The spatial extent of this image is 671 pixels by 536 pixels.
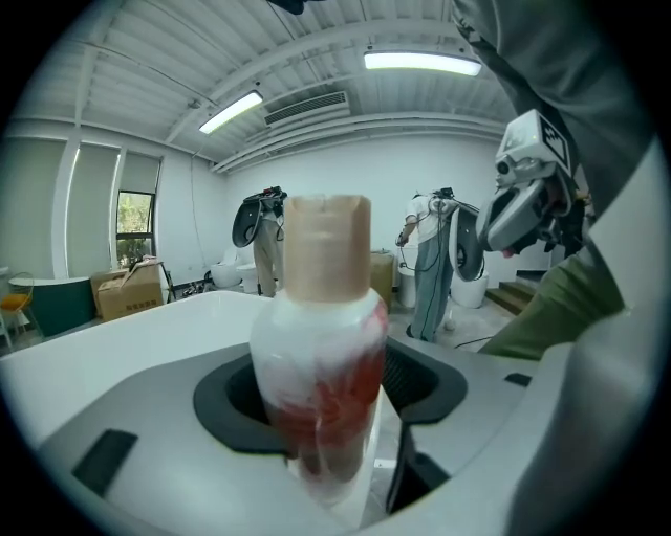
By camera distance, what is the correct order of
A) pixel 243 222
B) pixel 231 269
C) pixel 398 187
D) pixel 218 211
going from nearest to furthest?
pixel 243 222
pixel 398 187
pixel 231 269
pixel 218 211

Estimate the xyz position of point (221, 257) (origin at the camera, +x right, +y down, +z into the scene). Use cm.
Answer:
(-255.9, -16.8, 313.7)

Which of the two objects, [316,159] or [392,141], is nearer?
[392,141]

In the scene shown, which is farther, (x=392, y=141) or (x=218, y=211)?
(x=218, y=211)

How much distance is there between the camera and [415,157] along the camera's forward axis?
198.8cm

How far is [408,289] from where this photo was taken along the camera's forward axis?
5.948 feet

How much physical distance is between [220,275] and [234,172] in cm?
236.0

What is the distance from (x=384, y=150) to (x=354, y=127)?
57.8 cm

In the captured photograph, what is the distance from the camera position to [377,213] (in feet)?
7.540

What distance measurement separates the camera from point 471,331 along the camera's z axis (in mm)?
1186

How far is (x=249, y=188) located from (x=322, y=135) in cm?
186.4

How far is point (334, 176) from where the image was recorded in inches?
93.73

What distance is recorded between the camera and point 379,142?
2.093 meters

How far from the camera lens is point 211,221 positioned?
282.6cm

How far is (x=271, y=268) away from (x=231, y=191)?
2.827 meters

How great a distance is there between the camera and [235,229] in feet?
4.247

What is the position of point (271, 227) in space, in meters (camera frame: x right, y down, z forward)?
(-0.575, -0.333, 1.351)

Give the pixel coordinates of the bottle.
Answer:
[320, 355]
